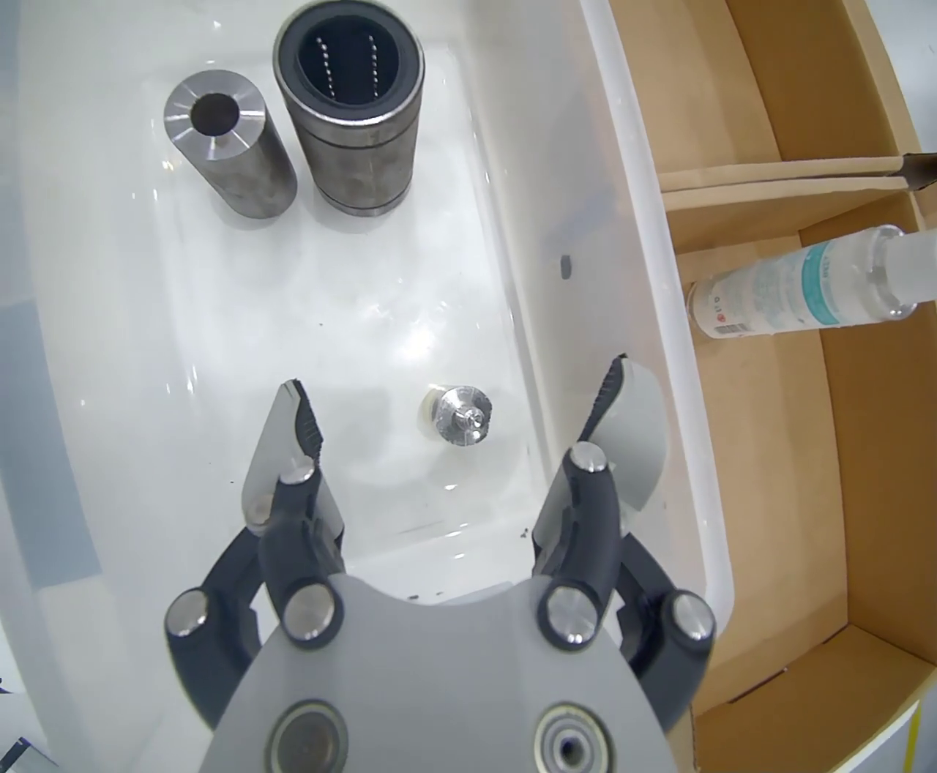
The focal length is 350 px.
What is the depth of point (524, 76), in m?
0.142
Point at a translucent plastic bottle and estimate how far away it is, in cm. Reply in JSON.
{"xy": [807, 290], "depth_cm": 14.4}
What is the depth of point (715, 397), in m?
0.216
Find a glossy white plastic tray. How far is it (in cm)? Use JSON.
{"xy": [636, 218], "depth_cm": 10.3}
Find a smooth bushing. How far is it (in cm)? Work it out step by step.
Position in the image: (231, 143)
Endpoints: (201, 174), (269, 113)
Span in pixels = sqrt((269 - 201)^2 + (174 - 113)^2) = 91 px
True span: about 3.6 cm
Depth = focal length * true span / span in pixels = 350 * 3.6 / 91 = 13.8 cm
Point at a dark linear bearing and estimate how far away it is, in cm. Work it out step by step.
Position in the image: (350, 110)
Endpoints: (286, 107), (419, 107)
Span in pixels = 419 - 286 = 133 px
True span: about 4.6 cm
Depth = focal length * true span / span in pixels = 350 * 4.6 / 133 = 12.1 cm
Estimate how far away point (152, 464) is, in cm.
16.6
